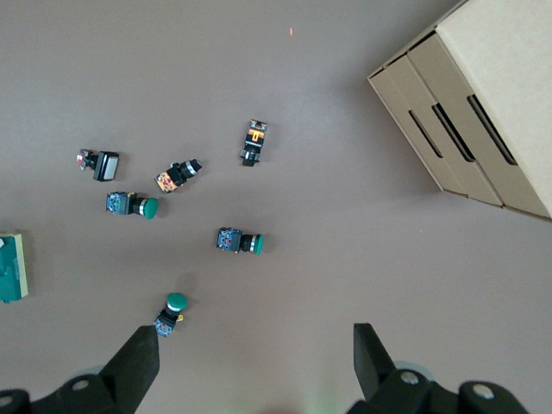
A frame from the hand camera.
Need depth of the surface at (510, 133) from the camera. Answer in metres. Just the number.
0.331
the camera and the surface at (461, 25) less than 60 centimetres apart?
yep
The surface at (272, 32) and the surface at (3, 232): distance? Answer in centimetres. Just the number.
59.7
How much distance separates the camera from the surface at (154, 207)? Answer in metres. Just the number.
0.583
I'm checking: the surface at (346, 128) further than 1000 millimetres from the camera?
nope
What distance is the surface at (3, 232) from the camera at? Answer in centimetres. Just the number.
60.5
